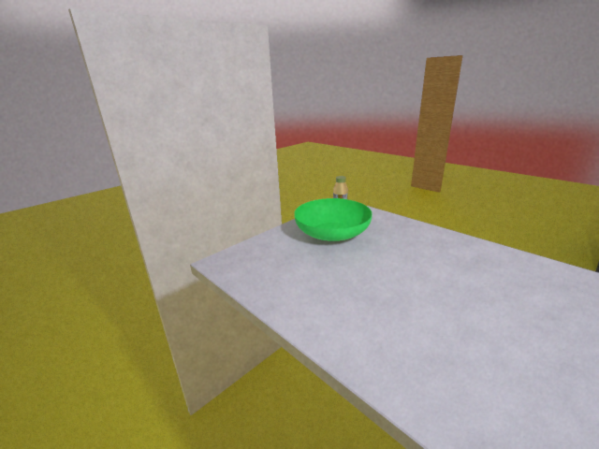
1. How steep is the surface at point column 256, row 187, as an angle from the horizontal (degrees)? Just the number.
90
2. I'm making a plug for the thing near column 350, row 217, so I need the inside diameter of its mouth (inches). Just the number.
8
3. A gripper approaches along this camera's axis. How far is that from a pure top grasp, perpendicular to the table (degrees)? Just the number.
64
